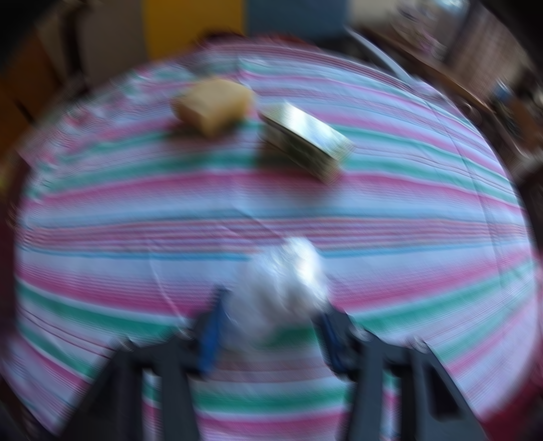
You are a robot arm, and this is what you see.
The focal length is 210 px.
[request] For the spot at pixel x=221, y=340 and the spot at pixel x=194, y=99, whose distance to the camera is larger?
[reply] The spot at pixel x=194, y=99.
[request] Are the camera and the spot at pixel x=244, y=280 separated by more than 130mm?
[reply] Nope.
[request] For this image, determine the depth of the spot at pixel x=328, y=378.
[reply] Around 105mm.
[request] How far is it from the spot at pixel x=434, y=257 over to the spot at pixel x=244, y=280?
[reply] Around 160mm.
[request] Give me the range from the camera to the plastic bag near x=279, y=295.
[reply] Around 89mm.
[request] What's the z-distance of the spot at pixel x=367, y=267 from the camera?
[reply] Around 134mm.
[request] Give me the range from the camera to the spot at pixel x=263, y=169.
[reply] Around 161mm.
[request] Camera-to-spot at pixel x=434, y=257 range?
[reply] Around 138mm.
